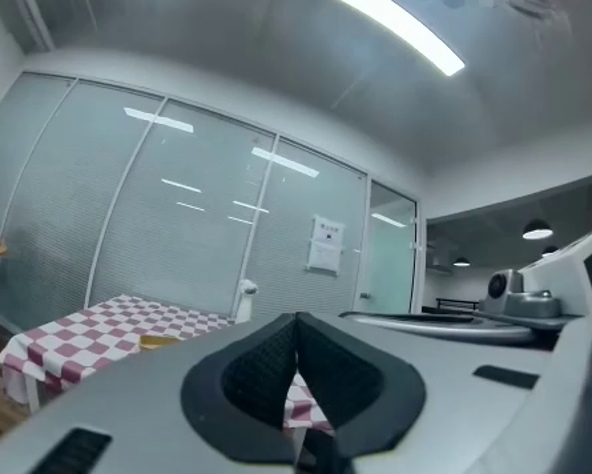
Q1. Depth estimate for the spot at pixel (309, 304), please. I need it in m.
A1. ~1.7 meters

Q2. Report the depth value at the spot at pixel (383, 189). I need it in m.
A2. ~2.2 meters

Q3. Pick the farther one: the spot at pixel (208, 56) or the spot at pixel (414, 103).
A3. The spot at pixel (414, 103)

